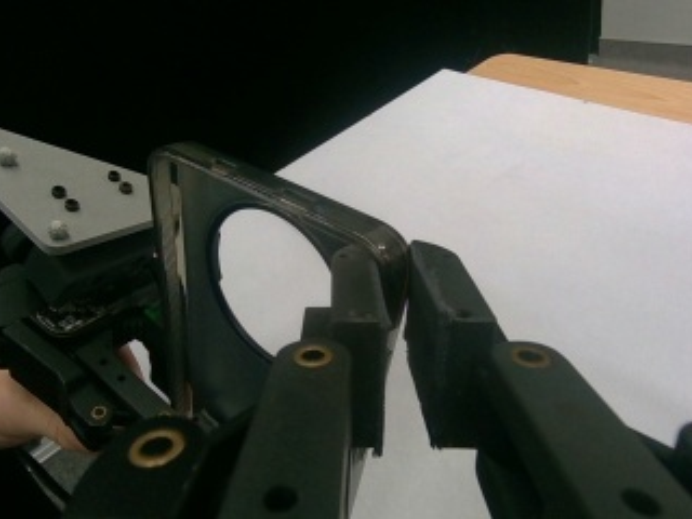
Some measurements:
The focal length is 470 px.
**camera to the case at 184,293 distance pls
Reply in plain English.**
Seen from the camera, the case at 184,293 lies at a depth of 15.3 centimeters.

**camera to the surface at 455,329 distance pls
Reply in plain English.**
Seen from the camera, the surface at 455,329 lies at a depth of 7.5 centimeters.

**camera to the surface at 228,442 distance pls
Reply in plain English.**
Seen from the camera, the surface at 228,442 lies at a depth of 6.0 centimeters.

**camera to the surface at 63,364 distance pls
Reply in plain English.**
Seen from the camera, the surface at 63,364 lies at a depth of 17.4 centimeters.

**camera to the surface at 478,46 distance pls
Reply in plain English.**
Seen from the camera, the surface at 478,46 lies at a depth of 146.0 centimeters.

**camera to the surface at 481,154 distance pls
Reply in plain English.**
Seen from the camera, the surface at 481,154 lies at a depth of 44.2 centimeters.

